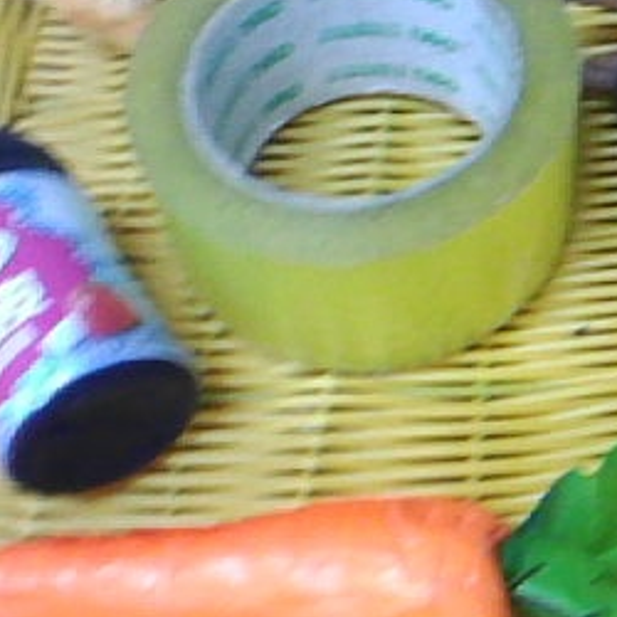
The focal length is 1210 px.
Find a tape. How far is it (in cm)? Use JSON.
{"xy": [314, 13], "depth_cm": 33.1}
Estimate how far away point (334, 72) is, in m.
0.349
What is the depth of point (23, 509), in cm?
29.4
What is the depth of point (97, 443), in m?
0.279
